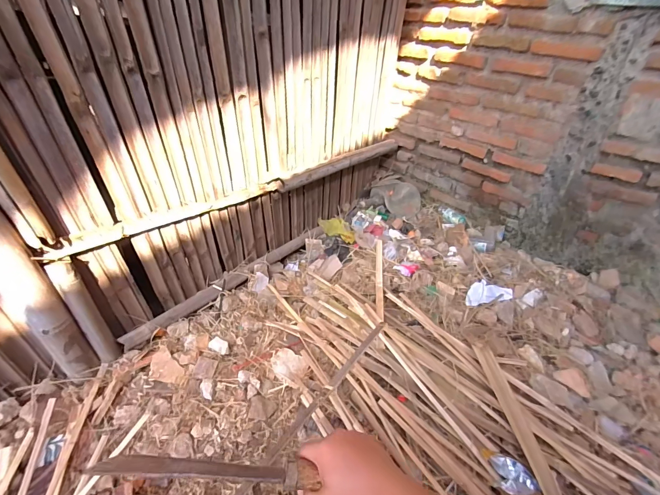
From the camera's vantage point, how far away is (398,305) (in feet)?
3.658

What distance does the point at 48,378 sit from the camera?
31.77 inches

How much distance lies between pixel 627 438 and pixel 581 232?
74.1cm

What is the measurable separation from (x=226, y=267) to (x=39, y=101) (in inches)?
25.07

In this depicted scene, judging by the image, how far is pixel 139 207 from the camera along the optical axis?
0.827 m

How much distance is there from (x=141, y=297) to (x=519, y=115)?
1.456 metres

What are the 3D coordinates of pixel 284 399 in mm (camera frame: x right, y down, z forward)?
(-124, 416, 877)

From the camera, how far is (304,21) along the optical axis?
38.39 inches

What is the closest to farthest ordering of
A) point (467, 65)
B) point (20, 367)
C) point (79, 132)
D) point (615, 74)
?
point (79, 132)
point (20, 367)
point (615, 74)
point (467, 65)

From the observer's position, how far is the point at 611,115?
107.0cm

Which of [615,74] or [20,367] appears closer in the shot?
[20,367]

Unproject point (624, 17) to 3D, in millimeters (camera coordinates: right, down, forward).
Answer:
(888, -695, 969)

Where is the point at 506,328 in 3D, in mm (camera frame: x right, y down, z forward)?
(585, 268, 1063)

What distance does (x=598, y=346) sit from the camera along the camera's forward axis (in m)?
0.996

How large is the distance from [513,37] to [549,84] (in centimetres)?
21.6

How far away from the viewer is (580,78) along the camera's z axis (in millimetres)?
1081

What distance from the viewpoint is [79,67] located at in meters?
0.643

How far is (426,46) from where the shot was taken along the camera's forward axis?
4.489 ft

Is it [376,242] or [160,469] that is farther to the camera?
[376,242]

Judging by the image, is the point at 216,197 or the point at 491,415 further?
the point at 216,197

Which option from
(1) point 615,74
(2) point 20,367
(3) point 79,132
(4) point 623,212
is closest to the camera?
(3) point 79,132

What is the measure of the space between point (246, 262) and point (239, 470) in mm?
831

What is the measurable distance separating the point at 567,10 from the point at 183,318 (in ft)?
5.093
